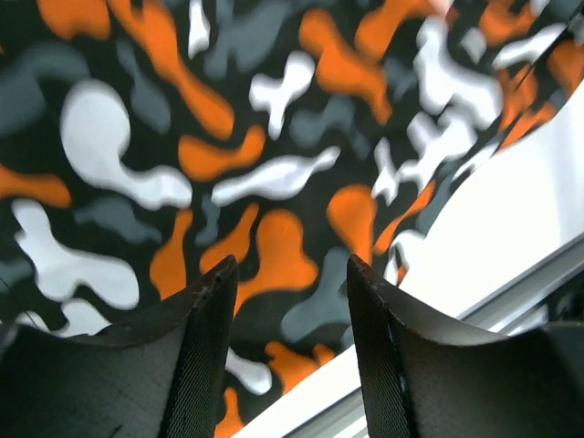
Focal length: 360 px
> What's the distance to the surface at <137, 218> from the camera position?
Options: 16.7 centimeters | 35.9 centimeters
16.7 centimeters
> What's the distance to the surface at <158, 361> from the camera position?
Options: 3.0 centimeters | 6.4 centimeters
6.4 centimeters
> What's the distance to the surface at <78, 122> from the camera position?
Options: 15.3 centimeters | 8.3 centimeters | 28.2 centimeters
15.3 centimeters
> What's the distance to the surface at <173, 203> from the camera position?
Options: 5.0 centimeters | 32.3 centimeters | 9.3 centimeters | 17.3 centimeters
17.3 centimeters
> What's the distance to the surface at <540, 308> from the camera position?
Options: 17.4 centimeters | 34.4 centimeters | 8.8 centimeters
34.4 centimeters
